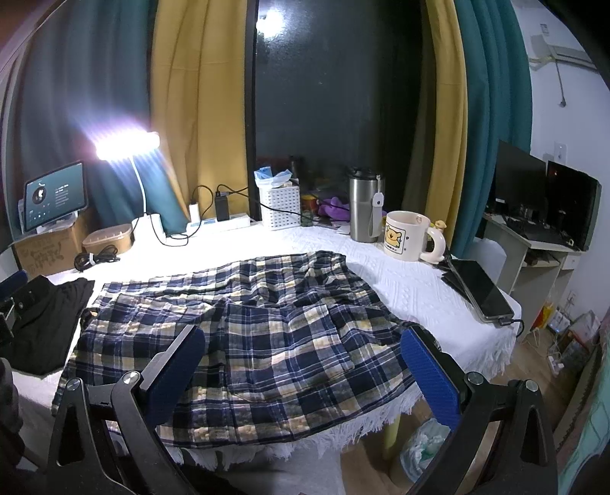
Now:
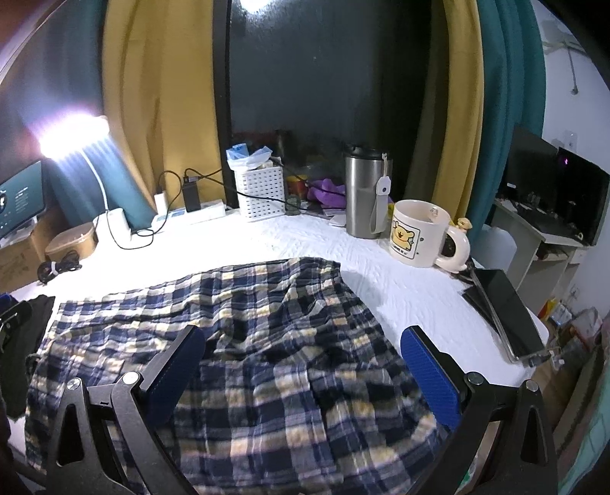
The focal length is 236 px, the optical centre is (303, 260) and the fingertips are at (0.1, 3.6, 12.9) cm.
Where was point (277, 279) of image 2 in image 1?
[299, 264]
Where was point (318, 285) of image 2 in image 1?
[330, 267]
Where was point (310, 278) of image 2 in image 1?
[324, 263]
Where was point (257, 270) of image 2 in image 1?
[283, 259]
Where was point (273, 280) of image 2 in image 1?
[296, 265]
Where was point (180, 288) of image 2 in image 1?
[222, 271]
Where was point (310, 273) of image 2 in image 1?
[324, 260]
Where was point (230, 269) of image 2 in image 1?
[262, 259]
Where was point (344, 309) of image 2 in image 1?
[349, 282]
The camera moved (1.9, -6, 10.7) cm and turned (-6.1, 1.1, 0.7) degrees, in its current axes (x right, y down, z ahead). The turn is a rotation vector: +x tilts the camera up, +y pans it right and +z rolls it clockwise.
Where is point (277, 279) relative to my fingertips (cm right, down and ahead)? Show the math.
In image 1: (299, 264)
Lens distortion: small
With the camera's turn undone = (299, 264) rotated by (6.1, -1.1, -0.7) degrees = (294, 239)
Disparity in y = 239 - 279 = -40 px
Pixels from centre = 239 - 260 = -21 px
Depth = (focal length * move down - pixels from centre * move ahead) / disparity = (236 * (-6) - (-21) * 10.7) / (-40) = (-1416 - (-224.7)) / (-40) = -1191.3 / (-40) = 29.8 cm
Right of the camera = (x - centre x) * depth / focal length = (277 - 303) * 29.8 / 236 = -3.3 cm
Down from the camera = (y - centre y) * depth / focal length = (279 - 260) * 29.8 / 236 = 2.4 cm
From the fingertips = (right, down, depth) - fingertips = (-3.3, 2.4, 29.8) - (0.1, 3.6, 12.9) = (-3.4, -1.2, 16.9) cm
Between the fingers? no
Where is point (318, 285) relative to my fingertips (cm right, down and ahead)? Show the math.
In image 1: (330, 267)
Lens distortion: small
With the camera's turn undone = (330, 267) rotated by (6.1, -1.1, -0.7) degrees = (325, 242)
Disparity in y = 242 - 285 = -43 px
Pixels from centre = 242 - 260 = -18 px
Depth = (focal length * move down - pixels from centre * move ahead) / disparity = (236 * (-6) - (-18) * 10.7) / (-43) = (-1416 - (-192.6)) / (-43) = -1223.4 / (-43) = 28.5 cm
Right of the camera = (x - centre x) * depth / focal length = (318 - 303) * 28.5 / 236 = 1.8 cm
Down from the camera = (y - centre y) * depth / focal length = (285 - 260) * 28.5 / 236 = 3.0 cm
From the fingertips = (right, down, depth) - fingertips = (1.8, 3.0, 28.5) - (0.1, 3.6, 12.9) = (1.7, -0.6, 15.6) cm
Between the fingers? no
